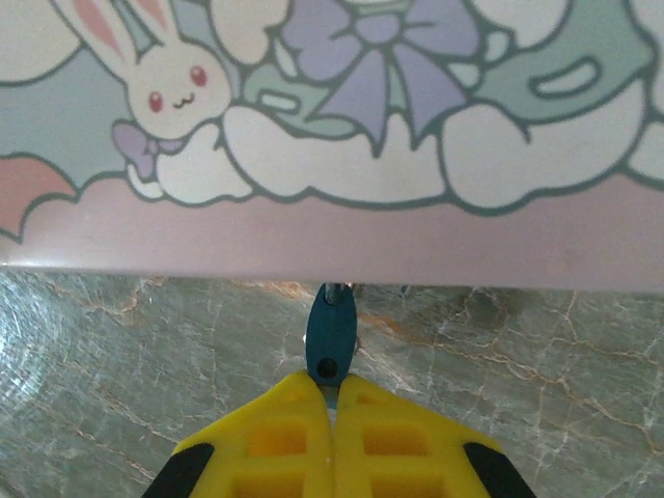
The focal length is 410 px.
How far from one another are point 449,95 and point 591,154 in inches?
0.60

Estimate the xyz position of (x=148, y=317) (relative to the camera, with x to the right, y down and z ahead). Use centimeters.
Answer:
(-7.1, 2.7, 15.2)

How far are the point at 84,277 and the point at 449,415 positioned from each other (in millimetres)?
142

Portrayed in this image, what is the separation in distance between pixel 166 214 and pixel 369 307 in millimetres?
89

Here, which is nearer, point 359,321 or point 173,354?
point 359,321

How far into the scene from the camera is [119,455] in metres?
0.173

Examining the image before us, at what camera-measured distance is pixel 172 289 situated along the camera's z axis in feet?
0.479

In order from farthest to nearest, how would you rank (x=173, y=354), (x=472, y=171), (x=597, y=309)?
(x=173, y=354)
(x=597, y=309)
(x=472, y=171)

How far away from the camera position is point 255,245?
49 mm

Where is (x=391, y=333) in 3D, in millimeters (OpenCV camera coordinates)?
(18, 28, 129)

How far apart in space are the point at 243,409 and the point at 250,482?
19 millimetres

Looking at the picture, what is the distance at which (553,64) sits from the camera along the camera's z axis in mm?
38

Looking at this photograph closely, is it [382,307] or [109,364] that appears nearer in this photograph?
[382,307]

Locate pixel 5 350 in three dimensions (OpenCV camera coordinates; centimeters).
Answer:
(-14.5, 4.6, 17.6)

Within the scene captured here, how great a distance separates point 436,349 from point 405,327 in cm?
1.2

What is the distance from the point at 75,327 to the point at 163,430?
2.16 inches

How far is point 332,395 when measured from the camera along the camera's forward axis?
86 mm

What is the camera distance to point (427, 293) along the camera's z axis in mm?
123

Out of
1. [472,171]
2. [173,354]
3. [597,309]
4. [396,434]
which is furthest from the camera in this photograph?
[173,354]

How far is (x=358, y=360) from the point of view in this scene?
0.440ft

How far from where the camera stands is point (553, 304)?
115 millimetres

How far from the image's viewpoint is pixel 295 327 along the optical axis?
137mm

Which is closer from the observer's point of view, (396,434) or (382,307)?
(396,434)
